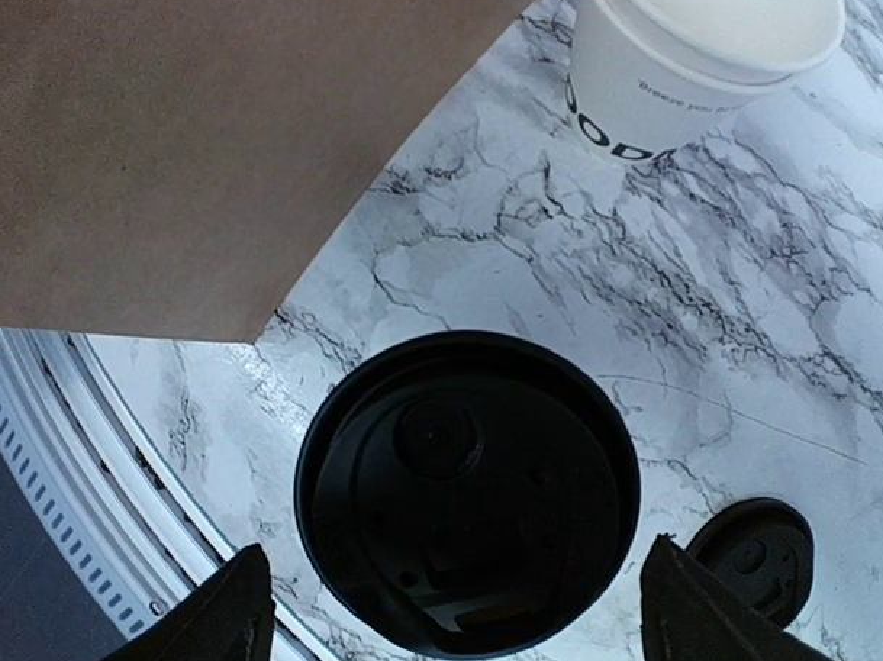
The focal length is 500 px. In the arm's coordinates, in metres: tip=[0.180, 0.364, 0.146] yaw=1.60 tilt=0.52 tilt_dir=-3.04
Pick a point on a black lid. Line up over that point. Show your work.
Black lid: pixel (467, 490)
Going straight down, the gripper lands at: (459, 555)
Offset right in the picture ≈ 0.001 m
Offset up in the picture ≈ 0.016 m
Picture right, in the arm's axes = (cos(yaw), sin(yaw)) = (cos(1.60), sin(1.60)) = (-0.029, 1.000)
Picture up, in the arm's axes = (-sin(yaw), cos(yaw)) = (-1.000, -0.029)
Move = offset right · picture right + offset up · picture up = 0.001 · (-0.029, 1.000) + 0.016 · (-1.000, -0.029) = (-0.016, 0.001) m
New position = tip + move = (0.180, 0.364) + (-0.016, 0.001) = (0.164, 0.365) m
Length of the move = √((-0.016)² + 0.001²) = 0.016 m
Lined up to begin with (within 0.02 m)? 0.016 < 0.02, so yes
